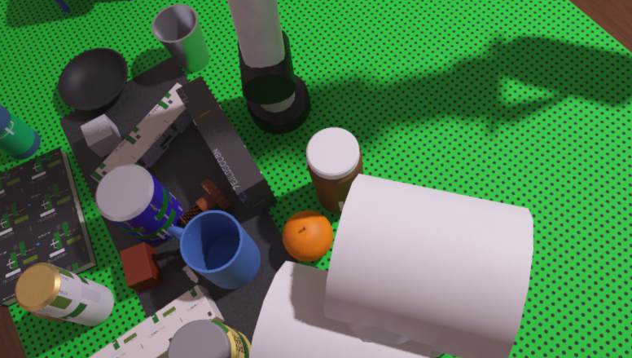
The z-distance from the camera to the block at x=102, y=135 is 29.7 inches.
Measured from the camera, the key at x=181, y=265 is 27.7 inches away.
The camera is separated from the bottle at x=2, y=128 by 28.8 inches.
Seen from the camera, the jar at x=333, y=166 lies at a depth of 23.2 inches.
